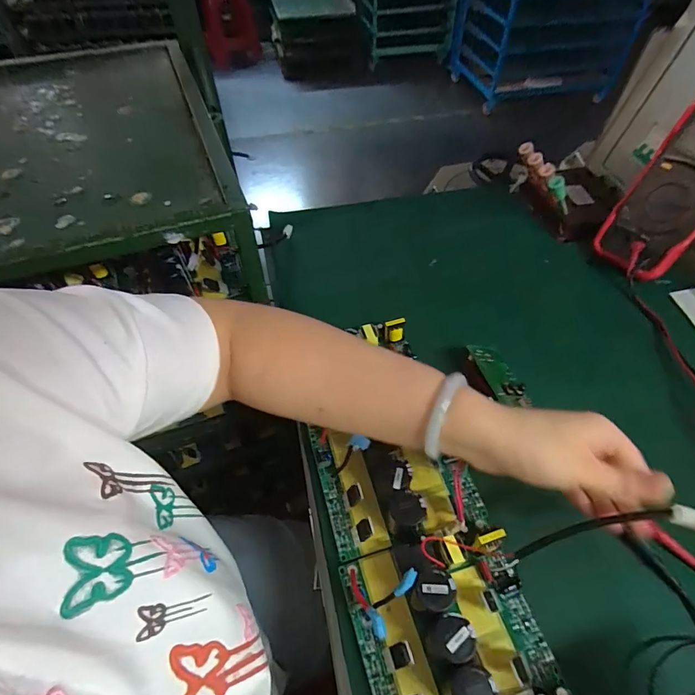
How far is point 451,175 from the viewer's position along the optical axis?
3.649ft

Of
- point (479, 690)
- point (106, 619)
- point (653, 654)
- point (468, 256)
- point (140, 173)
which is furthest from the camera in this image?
point (468, 256)

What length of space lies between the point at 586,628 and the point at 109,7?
284.3 centimetres

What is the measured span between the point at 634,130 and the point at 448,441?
0.666 m

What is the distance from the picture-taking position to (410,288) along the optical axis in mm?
574

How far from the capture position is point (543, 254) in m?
0.605

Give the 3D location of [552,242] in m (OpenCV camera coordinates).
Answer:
(0.305, -0.155, 0.617)

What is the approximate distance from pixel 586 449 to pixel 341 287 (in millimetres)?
390

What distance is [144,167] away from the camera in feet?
1.763

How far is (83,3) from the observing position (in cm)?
205.6

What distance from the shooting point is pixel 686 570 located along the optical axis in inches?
13.03

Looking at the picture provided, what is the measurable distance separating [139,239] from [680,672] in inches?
22.74

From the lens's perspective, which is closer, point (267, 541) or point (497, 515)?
point (497, 515)

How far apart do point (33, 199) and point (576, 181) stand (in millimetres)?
730

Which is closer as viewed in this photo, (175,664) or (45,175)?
(175,664)

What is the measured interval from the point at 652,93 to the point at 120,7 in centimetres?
243.6

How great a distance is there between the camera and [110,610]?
0.201m

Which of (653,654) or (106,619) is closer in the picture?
(106,619)

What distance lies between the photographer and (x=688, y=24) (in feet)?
1.918

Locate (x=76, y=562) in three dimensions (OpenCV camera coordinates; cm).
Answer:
(-12.6, 10.0, 18.9)

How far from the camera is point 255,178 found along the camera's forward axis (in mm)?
2411

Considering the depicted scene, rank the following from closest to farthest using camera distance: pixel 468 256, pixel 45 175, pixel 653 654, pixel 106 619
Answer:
pixel 106 619 → pixel 653 654 → pixel 45 175 → pixel 468 256

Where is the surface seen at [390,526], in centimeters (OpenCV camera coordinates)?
(3.8, 15.7, 35.1)
